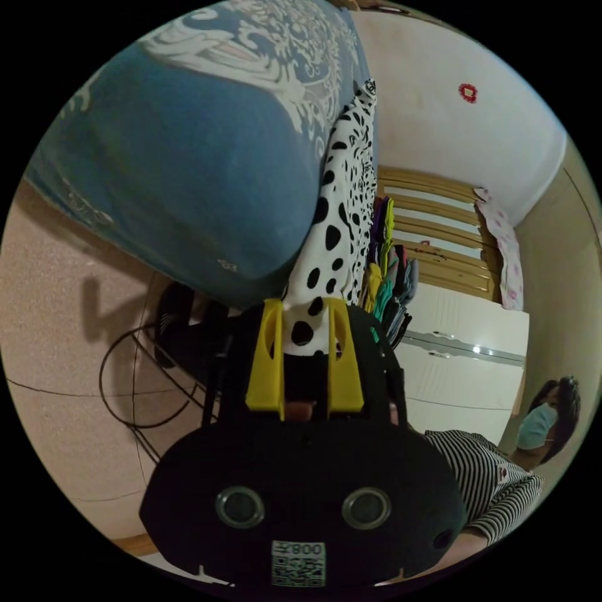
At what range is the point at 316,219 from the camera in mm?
144

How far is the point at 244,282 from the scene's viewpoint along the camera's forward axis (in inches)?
7.99

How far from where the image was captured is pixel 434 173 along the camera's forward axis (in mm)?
1697

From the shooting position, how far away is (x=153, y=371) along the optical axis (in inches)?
19.14

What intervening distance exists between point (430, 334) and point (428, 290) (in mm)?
449

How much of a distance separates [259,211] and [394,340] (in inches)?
51.05

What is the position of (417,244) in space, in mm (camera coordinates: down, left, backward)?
(-701, -1303, -1690)

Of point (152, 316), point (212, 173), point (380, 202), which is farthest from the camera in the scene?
point (380, 202)

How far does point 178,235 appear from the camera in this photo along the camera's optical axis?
12.1cm

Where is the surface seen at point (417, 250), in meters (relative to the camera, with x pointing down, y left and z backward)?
(-0.627, -1.283, -1.677)

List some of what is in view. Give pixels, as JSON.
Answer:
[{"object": "cable", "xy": [140, 427]}, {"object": "blue patterned bedspread", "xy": [207, 156]}]

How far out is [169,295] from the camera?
494mm

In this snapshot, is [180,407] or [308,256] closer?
[308,256]

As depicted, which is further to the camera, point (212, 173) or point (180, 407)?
point (180, 407)

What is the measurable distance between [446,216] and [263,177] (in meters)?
2.65

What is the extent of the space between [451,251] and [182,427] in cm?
276.9

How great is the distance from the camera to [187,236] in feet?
0.39

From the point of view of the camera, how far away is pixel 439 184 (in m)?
1.69
